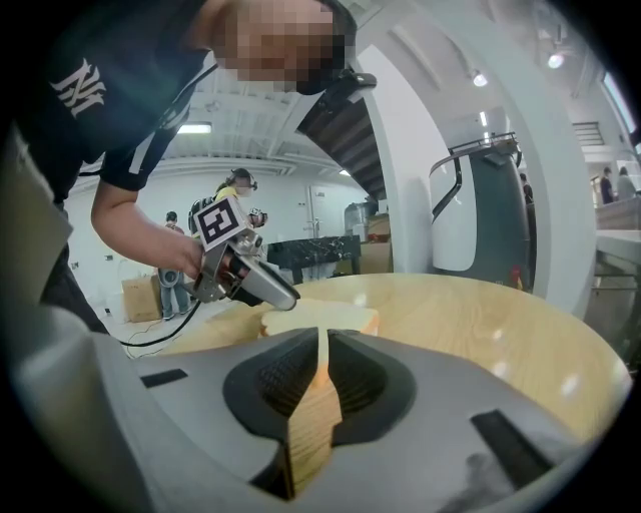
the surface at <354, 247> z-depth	84.6 cm
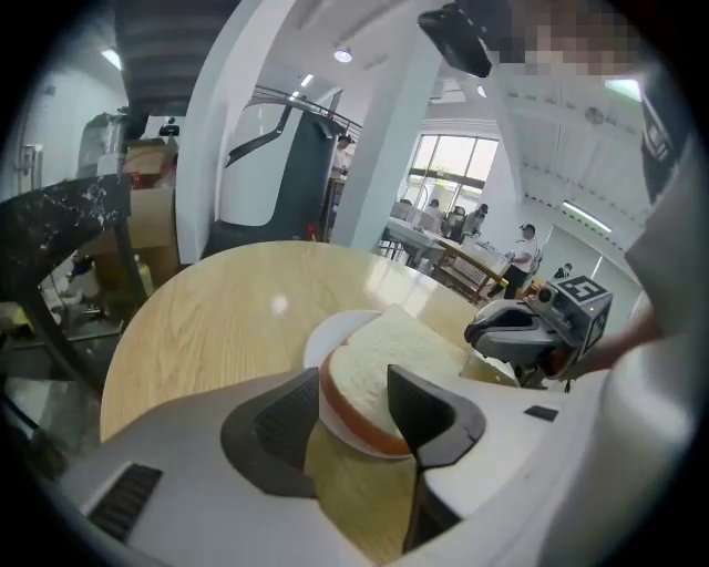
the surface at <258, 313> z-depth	17.6 cm
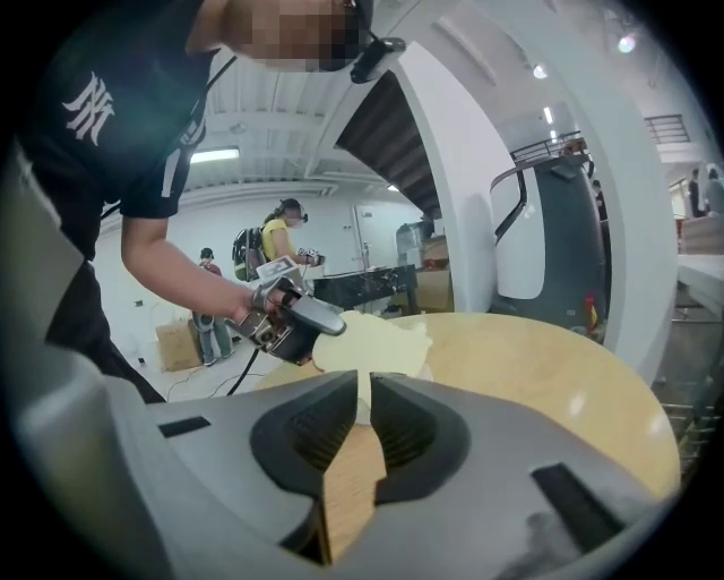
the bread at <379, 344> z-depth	19.3 cm
